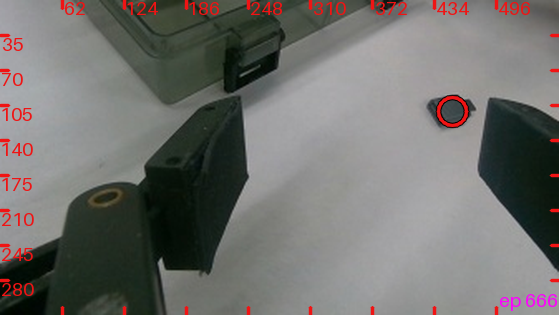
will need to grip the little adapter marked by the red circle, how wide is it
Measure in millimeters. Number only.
14
